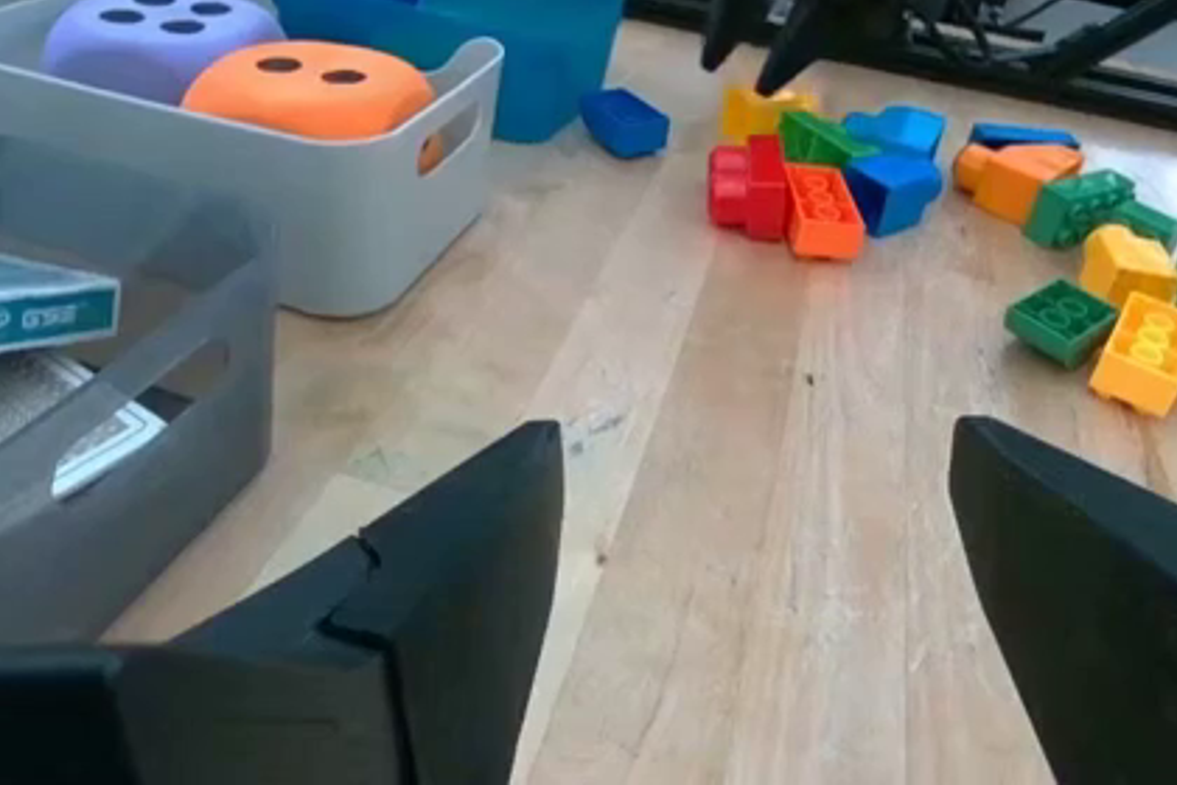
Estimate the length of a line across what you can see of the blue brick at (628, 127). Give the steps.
Real span ~ 5.4 cm
Edges: (584, 98), (659, 148)
Span in pixels = sqrt((659 - 584)**2 + (148 - 98)**2) = 90 px
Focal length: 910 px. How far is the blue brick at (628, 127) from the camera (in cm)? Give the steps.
Distance from the camera = focal length * real span / span in pixels = 910 * 5.4 / 90 = 54.6 cm
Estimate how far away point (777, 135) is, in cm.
55.6
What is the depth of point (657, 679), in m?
0.255
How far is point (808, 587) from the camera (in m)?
0.288
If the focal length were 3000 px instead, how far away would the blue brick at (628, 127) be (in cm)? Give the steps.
Distance from the camera = focal length * real span / span in pixels = 3000 * 5.4 / 90 = 180.0 cm
